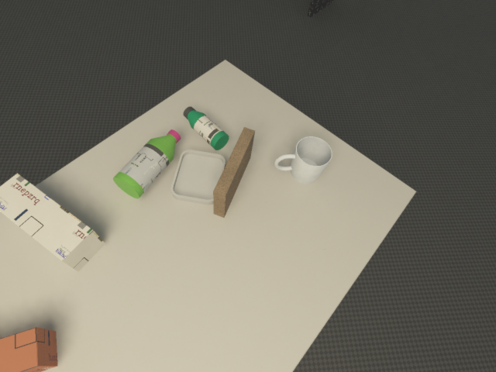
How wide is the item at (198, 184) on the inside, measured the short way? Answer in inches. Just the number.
3.7
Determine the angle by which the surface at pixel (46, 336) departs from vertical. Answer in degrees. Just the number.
0
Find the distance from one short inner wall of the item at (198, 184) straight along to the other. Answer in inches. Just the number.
4.5
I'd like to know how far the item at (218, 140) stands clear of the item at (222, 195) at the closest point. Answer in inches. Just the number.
1.7
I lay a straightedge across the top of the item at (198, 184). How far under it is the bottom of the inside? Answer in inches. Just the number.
0.5
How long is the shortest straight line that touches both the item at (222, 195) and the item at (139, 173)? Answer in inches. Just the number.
5.1
